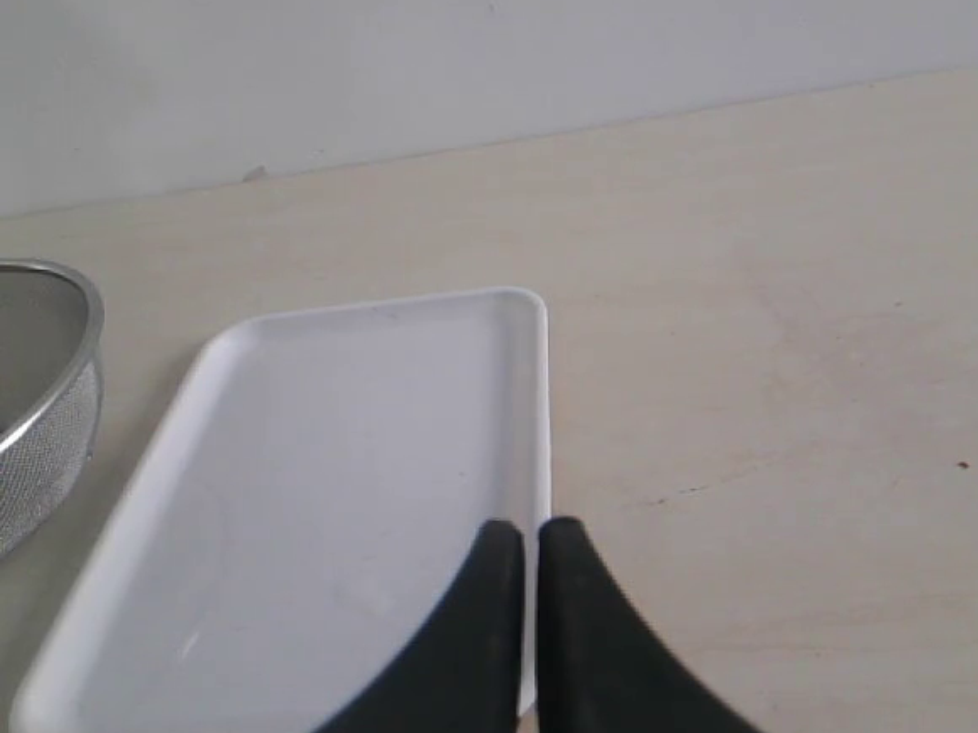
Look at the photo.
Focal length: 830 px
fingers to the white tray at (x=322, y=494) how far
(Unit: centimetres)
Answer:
28.7 cm
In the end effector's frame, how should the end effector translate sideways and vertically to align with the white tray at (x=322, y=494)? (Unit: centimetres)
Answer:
left: 9.6 cm and down: 12.2 cm
